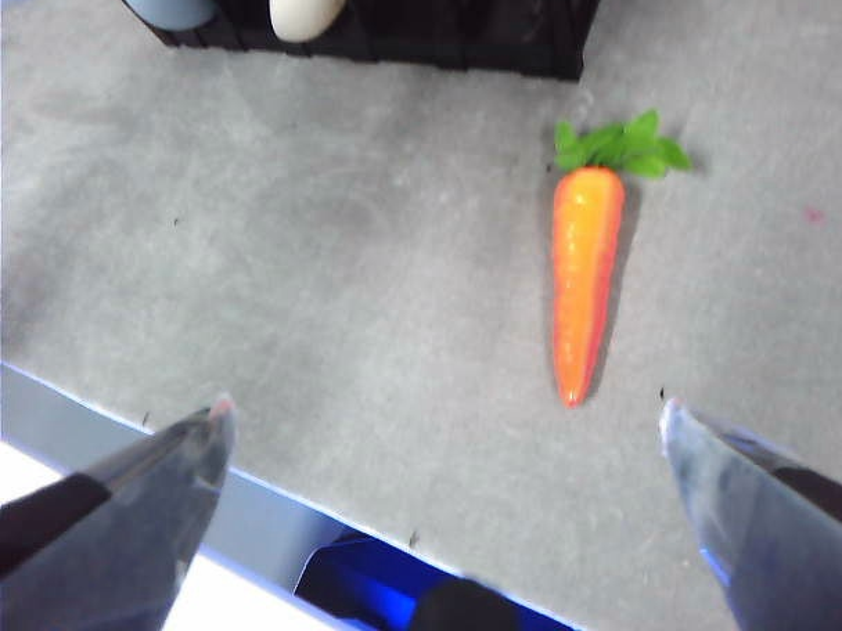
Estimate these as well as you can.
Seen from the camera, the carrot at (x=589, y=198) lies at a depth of 14.4 inches.
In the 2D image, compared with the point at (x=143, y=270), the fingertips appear lower.
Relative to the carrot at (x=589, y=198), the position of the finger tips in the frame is lower.
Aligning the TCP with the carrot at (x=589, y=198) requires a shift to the right.
